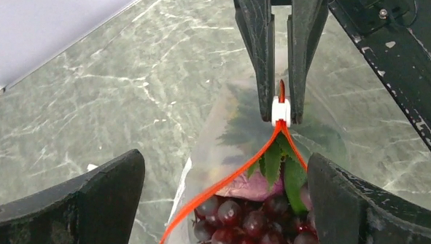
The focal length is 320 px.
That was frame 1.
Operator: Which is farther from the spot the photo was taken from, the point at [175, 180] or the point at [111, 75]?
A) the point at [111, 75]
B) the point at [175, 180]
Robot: A
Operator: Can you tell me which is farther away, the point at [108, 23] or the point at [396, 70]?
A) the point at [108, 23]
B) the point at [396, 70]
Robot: A
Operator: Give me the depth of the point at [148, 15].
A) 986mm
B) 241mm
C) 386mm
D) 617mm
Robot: D
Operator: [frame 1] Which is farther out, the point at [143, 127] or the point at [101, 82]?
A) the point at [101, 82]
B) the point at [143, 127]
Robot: A
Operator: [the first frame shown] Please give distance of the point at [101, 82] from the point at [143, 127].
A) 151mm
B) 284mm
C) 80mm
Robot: A
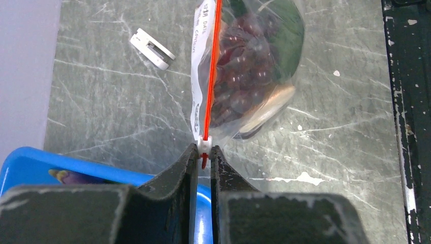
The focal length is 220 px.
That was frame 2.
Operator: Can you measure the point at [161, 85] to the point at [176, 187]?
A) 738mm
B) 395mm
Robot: B
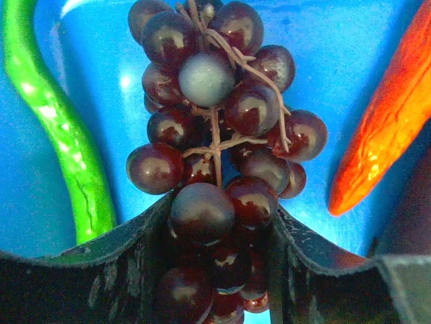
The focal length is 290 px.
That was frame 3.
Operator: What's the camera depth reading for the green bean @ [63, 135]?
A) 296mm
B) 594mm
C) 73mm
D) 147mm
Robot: D
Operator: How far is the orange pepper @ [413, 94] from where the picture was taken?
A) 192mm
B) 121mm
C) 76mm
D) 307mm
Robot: B
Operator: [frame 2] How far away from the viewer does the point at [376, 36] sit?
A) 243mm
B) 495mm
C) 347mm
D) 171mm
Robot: C
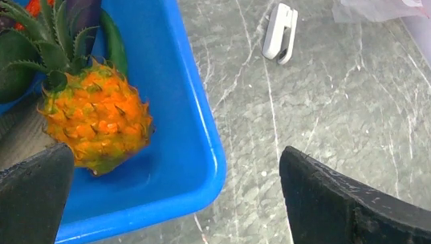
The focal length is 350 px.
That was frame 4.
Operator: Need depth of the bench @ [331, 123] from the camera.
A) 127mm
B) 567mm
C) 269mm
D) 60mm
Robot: B
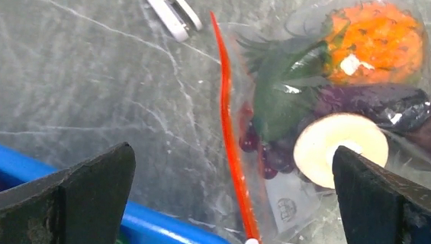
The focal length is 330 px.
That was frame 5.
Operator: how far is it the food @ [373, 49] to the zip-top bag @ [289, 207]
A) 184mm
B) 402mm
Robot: A
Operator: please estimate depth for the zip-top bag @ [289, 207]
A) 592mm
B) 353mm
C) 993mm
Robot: B
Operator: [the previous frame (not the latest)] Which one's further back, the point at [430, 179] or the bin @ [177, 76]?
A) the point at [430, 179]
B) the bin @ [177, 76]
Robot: A
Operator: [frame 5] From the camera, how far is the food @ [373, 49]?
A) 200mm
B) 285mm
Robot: B
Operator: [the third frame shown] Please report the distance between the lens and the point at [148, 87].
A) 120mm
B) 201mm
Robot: A
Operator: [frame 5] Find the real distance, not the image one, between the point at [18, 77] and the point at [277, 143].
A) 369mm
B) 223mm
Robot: A
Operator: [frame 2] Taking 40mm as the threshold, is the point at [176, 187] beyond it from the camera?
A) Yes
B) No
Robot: A
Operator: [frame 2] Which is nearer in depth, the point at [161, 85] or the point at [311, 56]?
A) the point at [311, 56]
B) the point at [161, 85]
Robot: A
